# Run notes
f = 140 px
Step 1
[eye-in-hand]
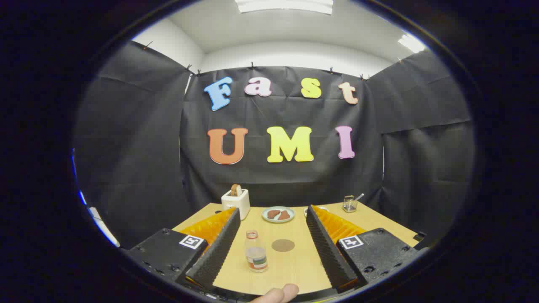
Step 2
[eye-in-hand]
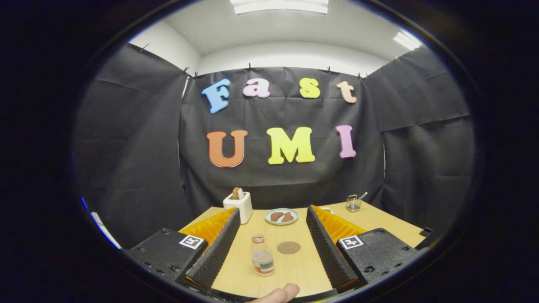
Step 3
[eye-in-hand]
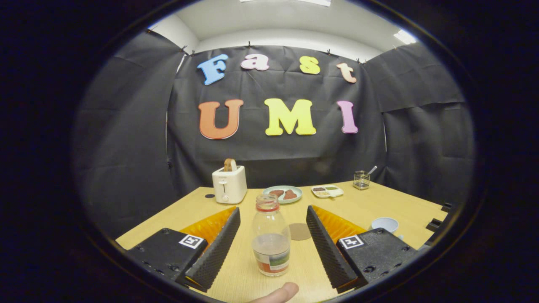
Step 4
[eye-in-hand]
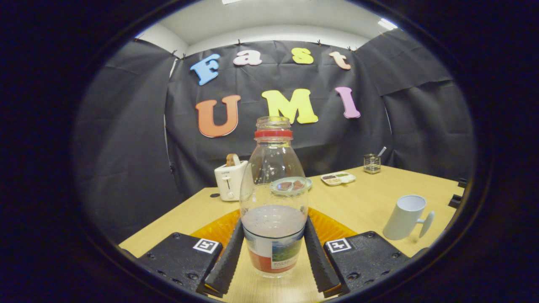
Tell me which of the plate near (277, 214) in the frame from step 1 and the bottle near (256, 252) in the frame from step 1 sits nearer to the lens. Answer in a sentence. Between the plate near (277, 214) in the frame from step 1 and the bottle near (256, 252) in the frame from step 1, the one closer to the camera is the bottle.
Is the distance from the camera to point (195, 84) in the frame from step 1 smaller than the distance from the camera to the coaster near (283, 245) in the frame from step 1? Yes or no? no
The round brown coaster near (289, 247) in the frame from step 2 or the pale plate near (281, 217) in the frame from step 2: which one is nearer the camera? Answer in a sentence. When the round brown coaster near (289, 247) in the frame from step 2 and the pale plate near (281, 217) in the frame from step 2 are compared by distance to the camera, the closer is the round brown coaster.
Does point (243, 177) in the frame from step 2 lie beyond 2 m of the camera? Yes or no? no
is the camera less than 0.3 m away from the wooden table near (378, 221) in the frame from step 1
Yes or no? no
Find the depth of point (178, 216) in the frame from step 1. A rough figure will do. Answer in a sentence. The distance from the camera to point (178, 216) in the frame from step 1 is 0.81 m.
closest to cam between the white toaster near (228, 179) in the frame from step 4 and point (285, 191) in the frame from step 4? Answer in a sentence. The white toaster near (228, 179) in the frame from step 4 and point (285, 191) in the frame from step 4 differ in depth, and the closer of them is point (285, 191) in the frame from step 4.
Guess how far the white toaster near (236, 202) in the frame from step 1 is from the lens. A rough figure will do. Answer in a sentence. The white toaster near (236, 202) in the frame from step 1 sits 0.67 m from the camera.
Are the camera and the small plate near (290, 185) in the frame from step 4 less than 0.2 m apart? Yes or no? yes
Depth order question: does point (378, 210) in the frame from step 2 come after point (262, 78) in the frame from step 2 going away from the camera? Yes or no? no
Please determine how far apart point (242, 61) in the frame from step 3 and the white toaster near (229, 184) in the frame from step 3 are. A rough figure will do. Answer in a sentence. Taking depth into account, point (242, 61) in the frame from step 3 and the white toaster near (229, 184) in the frame from step 3 are 1.05 m apart.
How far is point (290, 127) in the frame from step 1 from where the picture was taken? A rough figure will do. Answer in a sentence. The camera depth at point (290, 127) in the frame from step 1 is 1.01 m.
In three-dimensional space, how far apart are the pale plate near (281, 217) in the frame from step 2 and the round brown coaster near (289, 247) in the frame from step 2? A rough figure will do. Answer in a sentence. Measured in 3D, the distance from the pale plate near (281, 217) in the frame from step 2 to the round brown coaster near (289, 247) in the frame from step 2 is 0.29 m.
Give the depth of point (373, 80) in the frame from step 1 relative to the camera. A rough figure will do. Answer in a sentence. From where the picture was taken, point (373, 80) in the frame from step 1 is about 0.93 m away.
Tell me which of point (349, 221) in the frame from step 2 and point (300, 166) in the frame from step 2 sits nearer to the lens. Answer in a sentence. Measured from the camera, the closer of point (349, 221) in the frame from step 2 and point (300, 166) in the frame from step 2 is point (349, 221) in the frame from step 2.
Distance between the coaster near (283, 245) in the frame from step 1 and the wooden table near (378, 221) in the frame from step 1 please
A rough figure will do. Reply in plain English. Straight-line distance, the coaster near (283, 245) in the frame from step 1 to the wooden table near (378, 221) in the frame from step 1: 0.54 m.
